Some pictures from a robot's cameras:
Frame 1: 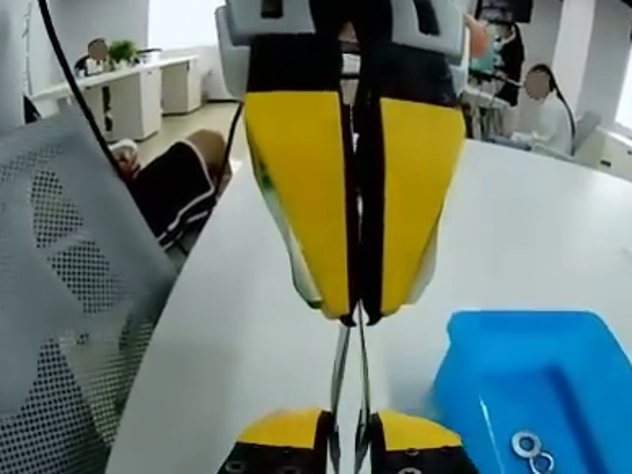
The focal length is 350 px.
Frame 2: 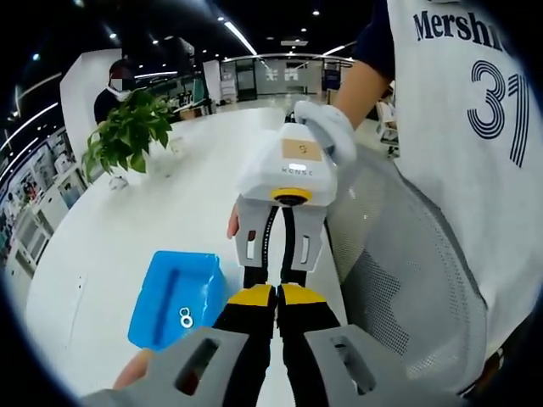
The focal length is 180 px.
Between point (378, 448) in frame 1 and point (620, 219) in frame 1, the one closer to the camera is point (378, 448) in frame 1.
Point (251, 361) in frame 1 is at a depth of 20.3 centimetres.
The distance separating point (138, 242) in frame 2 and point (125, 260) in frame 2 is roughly 5.9 centimetres.
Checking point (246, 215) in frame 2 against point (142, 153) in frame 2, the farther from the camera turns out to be point (142, 153) in frame 2.
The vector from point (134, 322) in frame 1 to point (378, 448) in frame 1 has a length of 22.5 centimetres.
